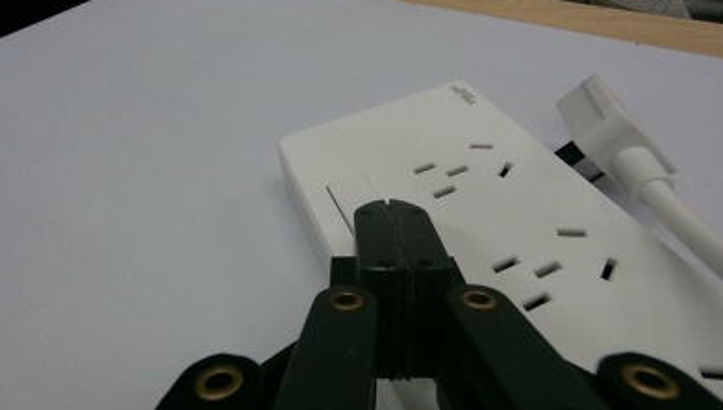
Range to the point at (568,43) in mm? No need to be exact. Write numbers in words. Two hundred thirty-four millimetres
Range to the white power strip at (477,201) in mm? No need to be exact. Write numbers in words. One hundred twenty-seven millimetres
Range to the square rocker switch at (353,192) in mm? No need to be exact. Write numbers in words. One hundred thirty-three millimetres
Range to the point at (19,301) in mm? No need to be exact. Write numbers in words. One hundred forty-two millimetres
